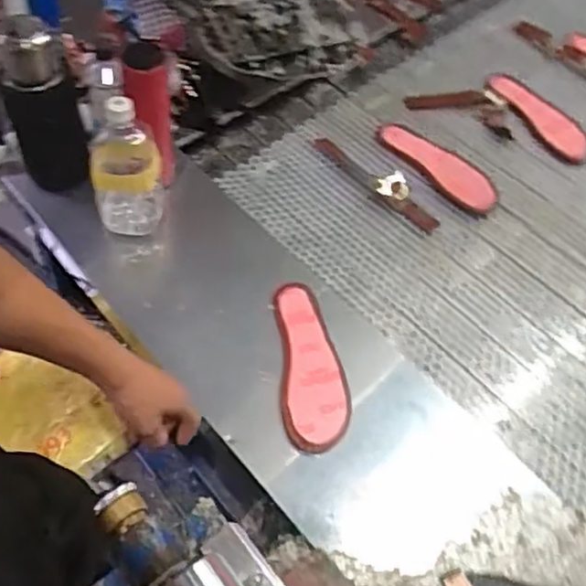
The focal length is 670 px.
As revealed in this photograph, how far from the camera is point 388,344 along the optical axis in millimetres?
935

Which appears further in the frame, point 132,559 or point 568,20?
point 568,20

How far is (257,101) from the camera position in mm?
1124

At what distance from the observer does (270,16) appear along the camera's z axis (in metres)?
1.079

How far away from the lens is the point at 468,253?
1040mm

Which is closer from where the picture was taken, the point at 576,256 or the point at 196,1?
the point at 576,256

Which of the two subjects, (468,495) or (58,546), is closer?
(58,546)

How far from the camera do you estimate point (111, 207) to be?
903mm

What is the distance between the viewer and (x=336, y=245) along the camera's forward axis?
102.8 centimetres

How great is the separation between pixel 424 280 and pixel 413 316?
65 mm

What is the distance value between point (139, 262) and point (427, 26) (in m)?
0.748

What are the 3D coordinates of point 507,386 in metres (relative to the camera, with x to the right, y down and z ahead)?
(0.275, 0.119, 0.936)

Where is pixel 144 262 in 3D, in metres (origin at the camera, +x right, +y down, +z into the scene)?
(-0.220, -0.046, 0.974)

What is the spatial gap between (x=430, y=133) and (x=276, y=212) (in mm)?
326

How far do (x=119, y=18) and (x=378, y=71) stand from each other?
569mm

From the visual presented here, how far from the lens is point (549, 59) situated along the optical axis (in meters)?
1.256

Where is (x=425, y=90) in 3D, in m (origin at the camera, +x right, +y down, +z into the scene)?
(0.228, -0.357, 1.203)

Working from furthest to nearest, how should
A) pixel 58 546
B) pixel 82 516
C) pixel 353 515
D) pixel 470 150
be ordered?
pixel 470 150
pixel 353 515
pixel 82 516
pixel 58 546

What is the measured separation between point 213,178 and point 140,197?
0.182m

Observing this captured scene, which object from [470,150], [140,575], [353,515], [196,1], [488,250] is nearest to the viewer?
[140,575]

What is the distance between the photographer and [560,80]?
1.229m

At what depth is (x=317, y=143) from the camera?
111.4 cm

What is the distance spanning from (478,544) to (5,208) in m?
0.767
